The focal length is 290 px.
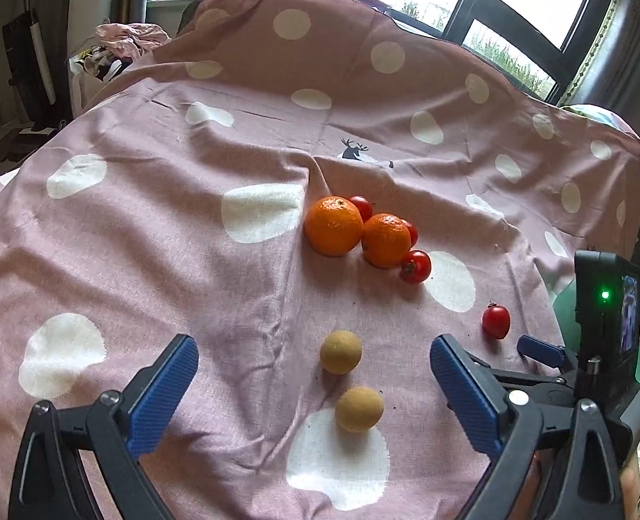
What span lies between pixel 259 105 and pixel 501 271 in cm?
37.4

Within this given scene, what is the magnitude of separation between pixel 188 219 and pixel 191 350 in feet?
0.405

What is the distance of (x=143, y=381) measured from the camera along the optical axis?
0.075 meters

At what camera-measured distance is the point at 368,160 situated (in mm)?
338

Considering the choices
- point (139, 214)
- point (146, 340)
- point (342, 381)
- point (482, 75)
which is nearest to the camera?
point (146, 340)

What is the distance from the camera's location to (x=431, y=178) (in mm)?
343

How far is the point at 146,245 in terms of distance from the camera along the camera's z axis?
0.174m

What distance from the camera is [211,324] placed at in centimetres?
15.6

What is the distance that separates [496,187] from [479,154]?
67mm

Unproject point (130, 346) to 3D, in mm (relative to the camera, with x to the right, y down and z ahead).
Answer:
(-111, 51, 136)

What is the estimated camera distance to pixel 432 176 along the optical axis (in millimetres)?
345

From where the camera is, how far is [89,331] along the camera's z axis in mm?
129

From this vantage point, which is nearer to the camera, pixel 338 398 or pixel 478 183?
pixel 338 398

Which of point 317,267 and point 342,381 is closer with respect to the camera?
point 342,381

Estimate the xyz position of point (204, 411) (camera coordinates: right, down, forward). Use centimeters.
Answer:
(-5.3, 7.0, 11.1)

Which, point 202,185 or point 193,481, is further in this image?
point 202,185

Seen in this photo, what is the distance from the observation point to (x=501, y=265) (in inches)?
10.87

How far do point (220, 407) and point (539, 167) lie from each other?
0.672m

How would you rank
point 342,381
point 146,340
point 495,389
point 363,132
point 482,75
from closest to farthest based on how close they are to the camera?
1. point 495,389
2. point 146,340
3. point 342,381
4. point 363,132
5. point 482,75

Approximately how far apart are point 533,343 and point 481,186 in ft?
0.942

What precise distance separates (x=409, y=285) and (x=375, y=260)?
1.61 inches

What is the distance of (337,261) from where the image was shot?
22.5cm

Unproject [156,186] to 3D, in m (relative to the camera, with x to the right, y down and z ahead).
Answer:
(-0.136, -0.061, 0.205)
